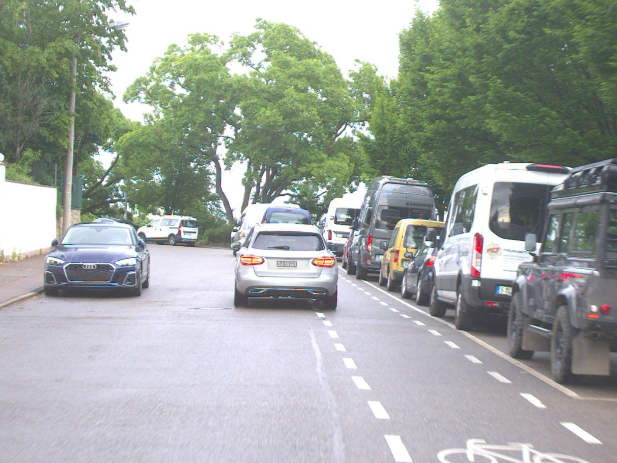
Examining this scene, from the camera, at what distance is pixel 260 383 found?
13.6 metres

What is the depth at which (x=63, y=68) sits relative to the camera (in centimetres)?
5289

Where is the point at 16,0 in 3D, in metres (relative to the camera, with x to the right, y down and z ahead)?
(-10.71, -8.41, 54.73)

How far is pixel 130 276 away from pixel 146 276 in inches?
11.7

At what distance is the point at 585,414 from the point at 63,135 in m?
42.9

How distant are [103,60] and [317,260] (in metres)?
33.1

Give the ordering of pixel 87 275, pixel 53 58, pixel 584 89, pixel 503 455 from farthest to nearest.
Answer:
pixel 53 58
pixel 87 275
pixel 584 89
pixel 503 455

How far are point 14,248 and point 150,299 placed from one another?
14.9 m

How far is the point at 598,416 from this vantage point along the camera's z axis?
1269 centimetres

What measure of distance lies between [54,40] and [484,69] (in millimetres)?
36960

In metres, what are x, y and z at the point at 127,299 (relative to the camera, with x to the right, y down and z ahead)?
(-3.34, 1.24, 27.36)

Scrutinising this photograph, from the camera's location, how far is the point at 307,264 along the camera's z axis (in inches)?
958

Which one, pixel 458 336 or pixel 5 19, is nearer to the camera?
pixel 458 336

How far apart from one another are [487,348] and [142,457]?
33.5 feet

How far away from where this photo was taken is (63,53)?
52.9 m

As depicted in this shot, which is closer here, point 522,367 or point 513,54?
point 522,367

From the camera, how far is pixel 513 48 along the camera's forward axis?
22.9m

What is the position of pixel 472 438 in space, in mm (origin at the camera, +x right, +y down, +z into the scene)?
(1186, 1488, 10700)

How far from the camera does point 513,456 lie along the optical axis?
992cm

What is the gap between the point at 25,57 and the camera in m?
53.4

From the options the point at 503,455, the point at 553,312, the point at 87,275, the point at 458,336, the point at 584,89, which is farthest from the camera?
the point at 87,275

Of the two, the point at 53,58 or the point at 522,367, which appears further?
the point at 53,58

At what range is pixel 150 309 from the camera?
79.6ft
